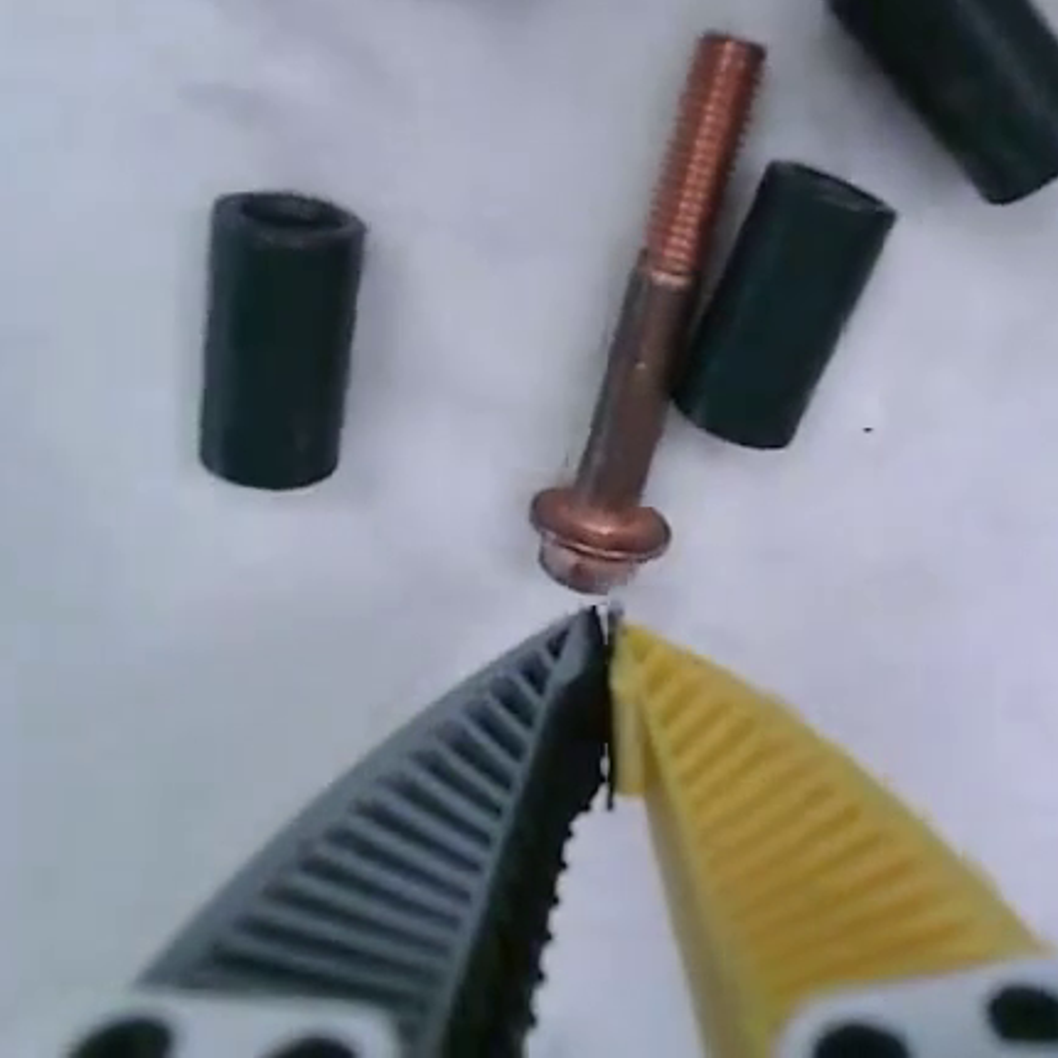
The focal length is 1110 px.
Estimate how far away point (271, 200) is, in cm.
14.6
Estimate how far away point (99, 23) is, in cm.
14.2
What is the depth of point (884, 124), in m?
0.151
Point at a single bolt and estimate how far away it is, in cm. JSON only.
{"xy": [650, 343], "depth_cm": 15.4}
